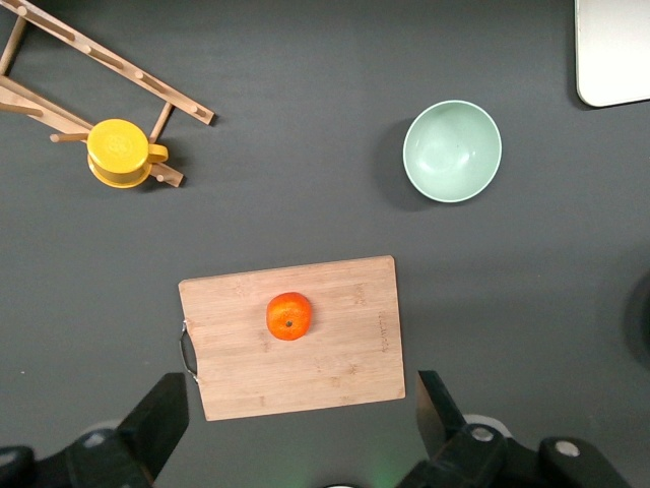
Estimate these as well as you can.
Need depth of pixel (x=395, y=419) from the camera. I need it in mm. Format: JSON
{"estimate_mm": 665}
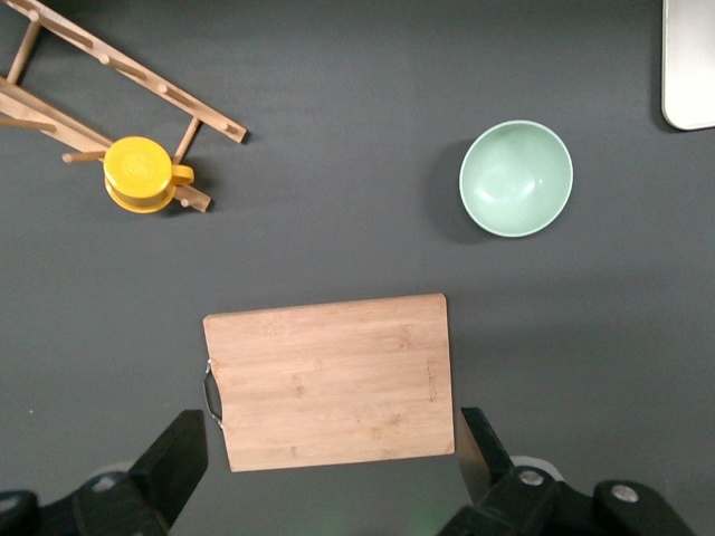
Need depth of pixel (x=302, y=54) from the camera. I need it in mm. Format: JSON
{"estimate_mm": 534}
